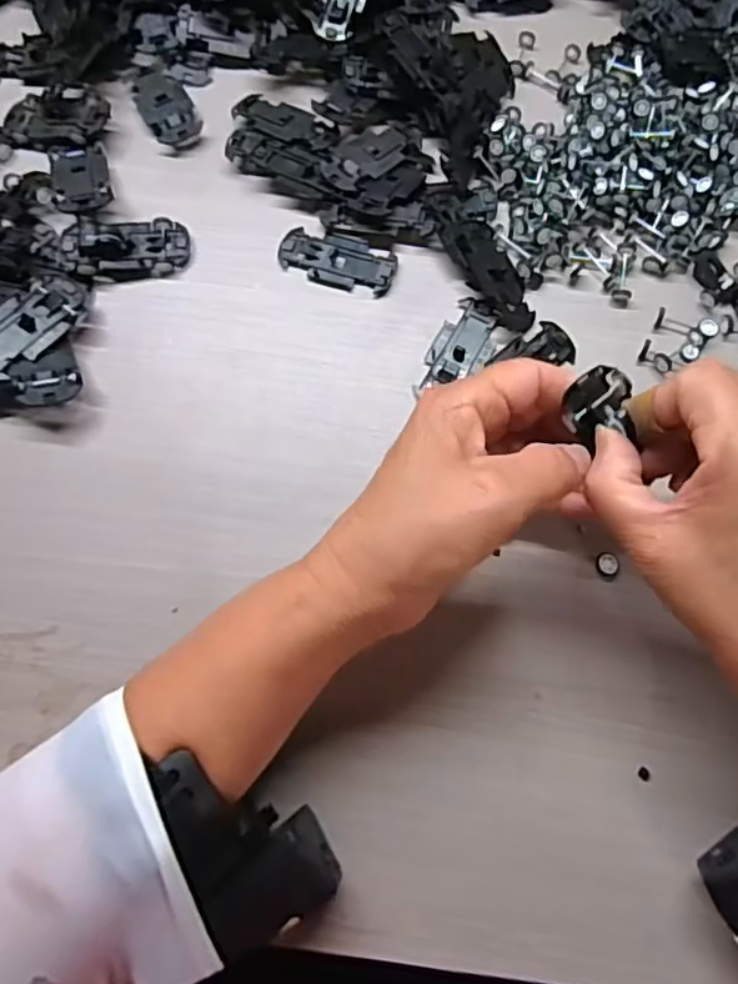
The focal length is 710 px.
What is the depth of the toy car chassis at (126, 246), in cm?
38.4
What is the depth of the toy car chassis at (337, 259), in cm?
39.2
